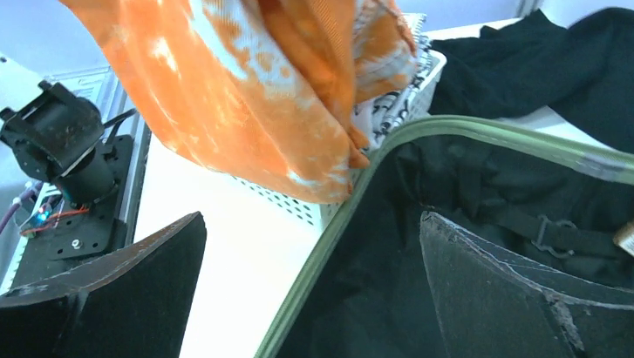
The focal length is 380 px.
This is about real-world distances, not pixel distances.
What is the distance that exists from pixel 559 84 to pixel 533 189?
20.0cm

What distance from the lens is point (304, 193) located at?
0.938 feet

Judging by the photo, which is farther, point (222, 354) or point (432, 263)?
point (222, 354)

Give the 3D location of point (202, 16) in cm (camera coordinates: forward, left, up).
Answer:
(19.0, 5.8, 8.2)

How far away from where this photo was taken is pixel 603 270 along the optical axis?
1.196 feet

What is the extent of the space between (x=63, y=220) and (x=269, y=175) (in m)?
0.326

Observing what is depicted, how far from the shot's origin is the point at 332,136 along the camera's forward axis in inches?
9.76

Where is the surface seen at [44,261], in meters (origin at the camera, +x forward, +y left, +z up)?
(0.424, 0.311, -0.094)

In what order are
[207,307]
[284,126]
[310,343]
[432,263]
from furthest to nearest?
[207,307], [310,343], [284,126], [432,263]

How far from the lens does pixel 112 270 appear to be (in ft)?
0.285

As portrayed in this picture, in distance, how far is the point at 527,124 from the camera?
0.519 m

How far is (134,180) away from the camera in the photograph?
1.649 feet

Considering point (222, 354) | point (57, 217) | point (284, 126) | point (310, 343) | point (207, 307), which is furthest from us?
point (57, 217)

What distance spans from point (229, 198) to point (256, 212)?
0.044m

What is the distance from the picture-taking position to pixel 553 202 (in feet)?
1.231

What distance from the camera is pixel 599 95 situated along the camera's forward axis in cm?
48.5

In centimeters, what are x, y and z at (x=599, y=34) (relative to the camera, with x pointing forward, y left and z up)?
(49.8, -37.6, 19.3)

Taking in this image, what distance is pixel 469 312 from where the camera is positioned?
3.98 inches

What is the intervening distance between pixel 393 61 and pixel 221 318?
0.291 meters

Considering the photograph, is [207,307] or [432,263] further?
[207,307]

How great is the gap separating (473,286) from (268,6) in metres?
0.180

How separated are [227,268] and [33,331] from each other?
366 millimetres
